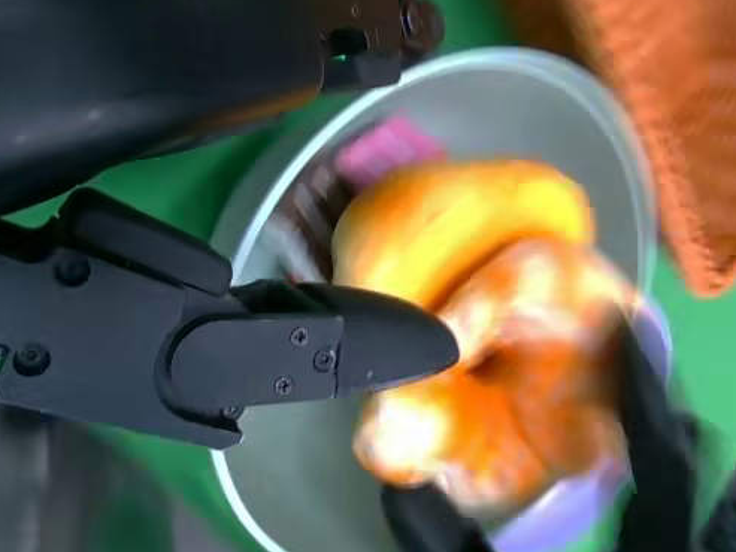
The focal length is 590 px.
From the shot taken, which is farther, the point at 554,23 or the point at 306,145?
the point at 554,23

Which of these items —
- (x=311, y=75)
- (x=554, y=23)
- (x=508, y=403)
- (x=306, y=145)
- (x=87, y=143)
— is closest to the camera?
(x=87, y=143)

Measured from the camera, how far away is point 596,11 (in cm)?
22.2

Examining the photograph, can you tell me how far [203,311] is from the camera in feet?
0.314

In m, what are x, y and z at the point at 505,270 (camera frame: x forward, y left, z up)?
(0.193, -0.044, 0.002)

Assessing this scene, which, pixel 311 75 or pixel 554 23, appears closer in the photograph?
pixel 311 75

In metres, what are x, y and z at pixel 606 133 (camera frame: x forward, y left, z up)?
(0.237, -0.095, 0.057)

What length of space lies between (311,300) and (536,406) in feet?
0.418

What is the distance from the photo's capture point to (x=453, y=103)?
24.7 centimetres

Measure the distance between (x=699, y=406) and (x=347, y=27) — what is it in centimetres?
54.2

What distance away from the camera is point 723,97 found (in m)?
0.384

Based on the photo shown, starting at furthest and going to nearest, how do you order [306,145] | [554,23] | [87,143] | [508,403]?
[554,23]
[508,403]
[306,145]
[87,143]

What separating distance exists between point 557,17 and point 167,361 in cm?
23.4

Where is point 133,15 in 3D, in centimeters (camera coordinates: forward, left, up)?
(5.9, 2.5, 2.7)

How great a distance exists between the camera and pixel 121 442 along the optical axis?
26.2cm

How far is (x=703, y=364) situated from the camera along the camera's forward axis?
1.706 ft

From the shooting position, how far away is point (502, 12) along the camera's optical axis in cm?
29.6

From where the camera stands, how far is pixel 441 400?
19.8 cm

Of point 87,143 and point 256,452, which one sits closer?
point 87,143

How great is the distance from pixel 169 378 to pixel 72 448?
203 mm

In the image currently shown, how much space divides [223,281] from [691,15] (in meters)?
0.388

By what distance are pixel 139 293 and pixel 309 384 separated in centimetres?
3.6

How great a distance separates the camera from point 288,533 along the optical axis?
20.7 cm
